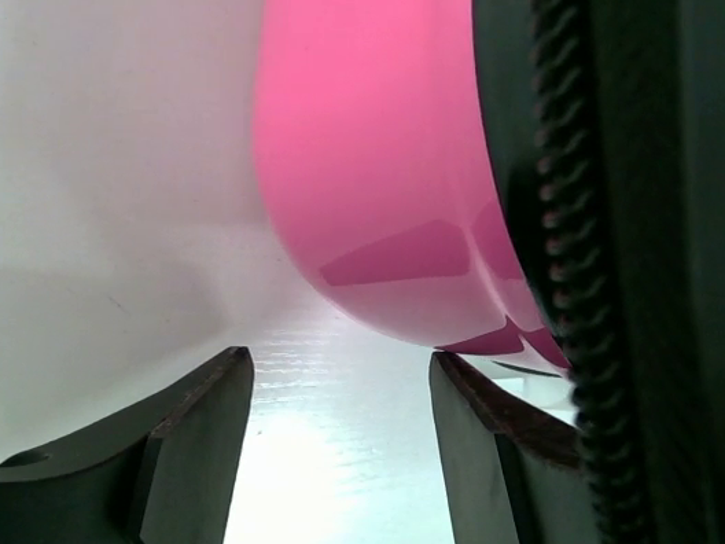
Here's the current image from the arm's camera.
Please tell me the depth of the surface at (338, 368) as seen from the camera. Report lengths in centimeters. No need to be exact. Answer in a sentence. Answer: The surface at (338, 368) sits 18 cm from the camera.
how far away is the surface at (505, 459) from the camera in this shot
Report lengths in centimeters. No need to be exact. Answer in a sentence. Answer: The range from the camera to the surface at (505, 459) is 7 cm.
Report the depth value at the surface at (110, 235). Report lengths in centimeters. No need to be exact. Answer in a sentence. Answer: The image puts the surface at (110, 235) at a depth of 14 cm.
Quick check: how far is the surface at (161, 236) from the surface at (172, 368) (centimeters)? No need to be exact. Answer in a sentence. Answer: A straight line from the surface at (161, 236) to the surface at (172, 368) would be 4 cm long.
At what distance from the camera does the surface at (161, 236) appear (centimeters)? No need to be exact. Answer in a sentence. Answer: The z-distance from the camera to the surface at (161, 236) is 14 cm.
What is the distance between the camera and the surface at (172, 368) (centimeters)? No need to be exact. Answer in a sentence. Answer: The camera sees the surface at (172, 368) at a depth of 15 cm.
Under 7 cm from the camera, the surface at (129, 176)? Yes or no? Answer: no
